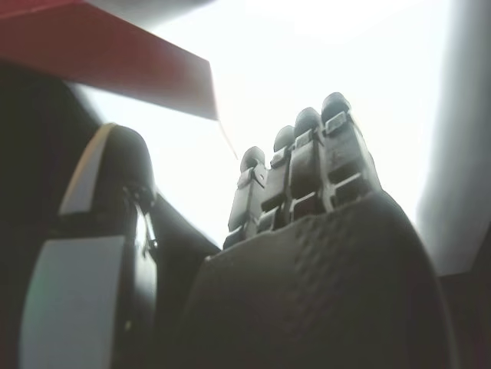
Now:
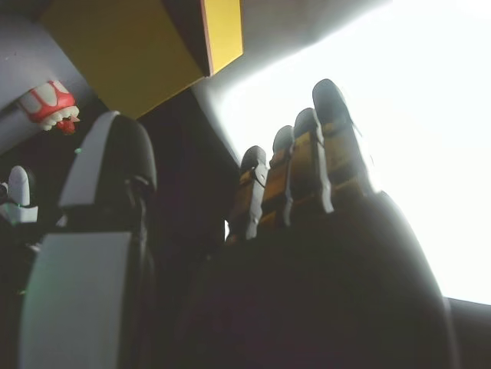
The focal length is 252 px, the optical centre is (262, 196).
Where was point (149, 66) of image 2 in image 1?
out of view
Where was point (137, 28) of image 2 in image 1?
out of view
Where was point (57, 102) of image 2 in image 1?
out of view
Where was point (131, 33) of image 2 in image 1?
out of view
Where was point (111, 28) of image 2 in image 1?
out of view
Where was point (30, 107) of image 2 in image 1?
out of view
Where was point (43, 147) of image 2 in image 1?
out of view
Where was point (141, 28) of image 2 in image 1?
out of view
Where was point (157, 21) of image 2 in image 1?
out of view
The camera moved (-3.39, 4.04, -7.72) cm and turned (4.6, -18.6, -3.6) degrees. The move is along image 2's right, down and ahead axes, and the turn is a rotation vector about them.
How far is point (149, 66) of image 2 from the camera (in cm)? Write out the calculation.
Match in image 1: out of view, so can't triangulate
Depth by eye ≈ 19.5 cm
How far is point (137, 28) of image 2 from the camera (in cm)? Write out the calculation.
Match in image 1: out of view, so can't triangulate
Depth by eye ≈ 18.3 cm
